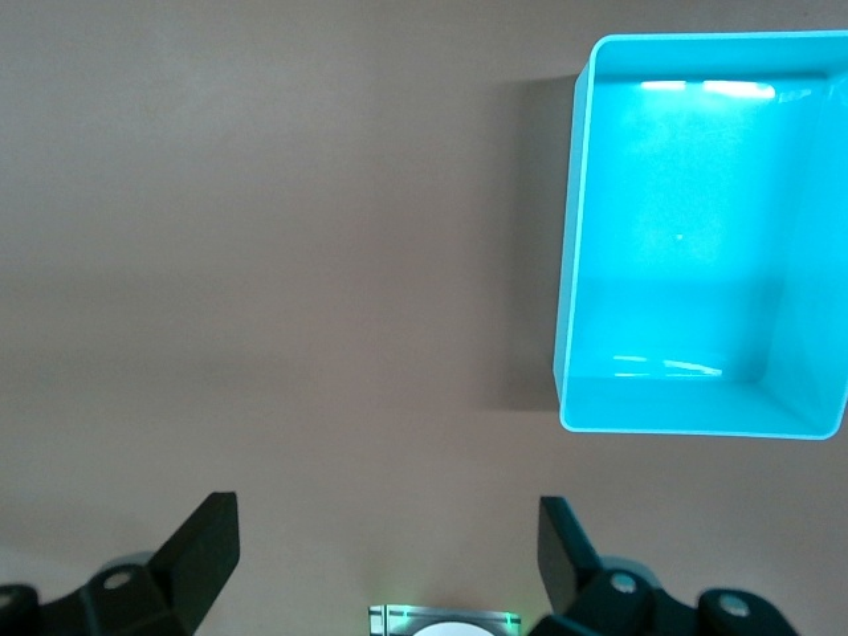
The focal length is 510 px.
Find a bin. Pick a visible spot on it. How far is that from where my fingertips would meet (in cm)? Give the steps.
Where the fingertips would meet: at (393, 506), depth ≈ 16.4 cm
Bin: at (702, 319), depth ≈ 52.1 cm
Forward = object depth − fingertip depth = 52.1 − 16.4 = 35.7 cm
Right of the fingertips ≈ 29.2 cm
Down from the fingertips ≈ -6.0 cm
Distance = √(forward² + right² + down²) = √(35.7² + 29.2² + (-6.0)²) = 46.5 cm
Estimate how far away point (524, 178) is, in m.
0.496
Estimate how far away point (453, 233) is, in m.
0.516
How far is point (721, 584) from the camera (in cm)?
61.3
